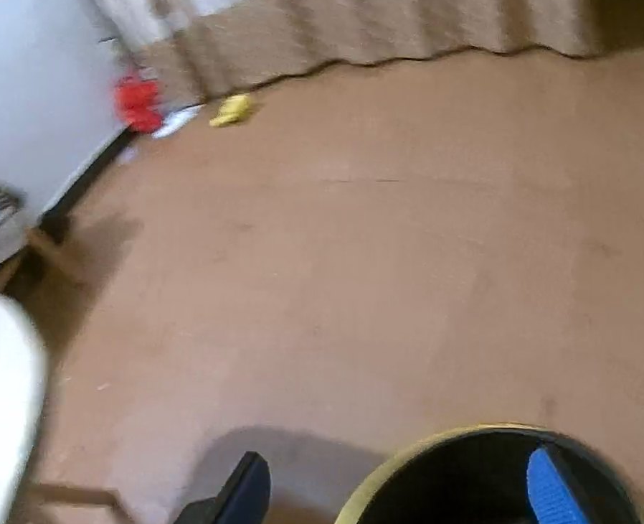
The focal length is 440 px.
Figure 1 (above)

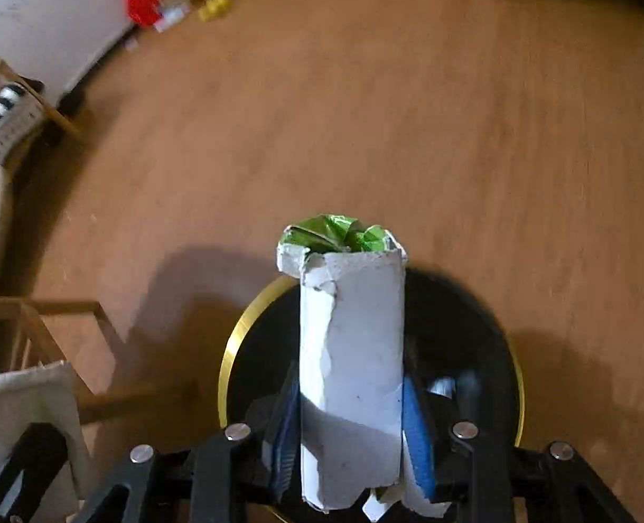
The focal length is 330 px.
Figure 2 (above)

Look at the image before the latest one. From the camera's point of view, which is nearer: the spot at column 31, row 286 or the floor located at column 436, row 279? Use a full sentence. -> The spot at column 31, row 286 and the floor located at column 436, row 279 differ in depth, and the closer of them is the floor located at column 436, row 279.
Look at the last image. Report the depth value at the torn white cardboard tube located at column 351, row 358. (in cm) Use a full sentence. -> The depth of the torn white cardboard tube located at column 351, row 358 is 10.2 centimetres.
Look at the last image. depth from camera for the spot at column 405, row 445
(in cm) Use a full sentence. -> The distance between the lens and the spot at column 405, row 445 is 9.7 centimetres.
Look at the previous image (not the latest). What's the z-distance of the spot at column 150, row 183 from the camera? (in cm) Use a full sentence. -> From the look of it, the spot at column 150, row 183 is 156.4 centimetres from the camera.
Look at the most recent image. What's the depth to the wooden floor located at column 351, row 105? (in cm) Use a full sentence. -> The estimated depth of the wooden floor located at column 351, row 105 from the camera is 64.7 centimetres.
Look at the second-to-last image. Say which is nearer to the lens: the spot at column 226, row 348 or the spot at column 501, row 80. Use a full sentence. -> Checking the spot at column 226, row 348 against the spot at column 501, row 80, the one with less depth is the spot at column 226, row 348.
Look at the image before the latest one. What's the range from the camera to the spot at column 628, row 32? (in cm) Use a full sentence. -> The distance from the camera to the spot at column 628, row 32 is 117.0 centimetres.
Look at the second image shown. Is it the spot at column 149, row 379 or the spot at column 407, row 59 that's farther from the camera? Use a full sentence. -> Out of the spot at column 149, row 379 and the spot at column 407, row 59, the one further from the camera is the spot at column 407, row 59.
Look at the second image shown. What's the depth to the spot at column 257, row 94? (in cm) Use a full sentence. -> From where the picture was taken, the spot at column 257, row 94 is about 74.9 centimetres away.
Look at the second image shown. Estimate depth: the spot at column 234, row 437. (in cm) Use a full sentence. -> The distance between the camera and the spot at column 234, row 437 comes out to 7.5 centimetres.
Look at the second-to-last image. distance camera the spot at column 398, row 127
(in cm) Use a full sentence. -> The scene depth at the spot at column 398, row 127 is 110.8 centimetres.
